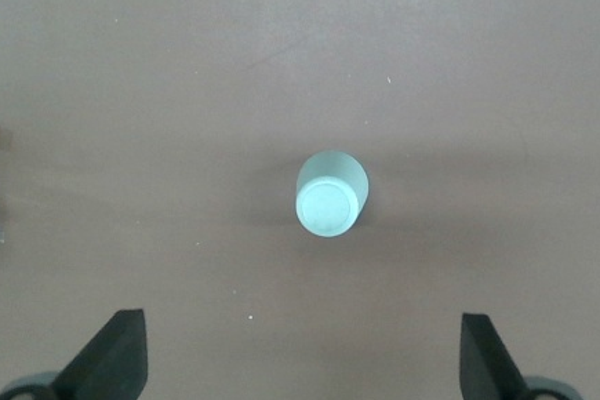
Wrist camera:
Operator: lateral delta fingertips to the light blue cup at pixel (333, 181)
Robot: Roughly 0.4 cm to the right.
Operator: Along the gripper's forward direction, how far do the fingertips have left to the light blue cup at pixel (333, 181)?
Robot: The light blue cup at pixel (333, 181): 31.3 cm.
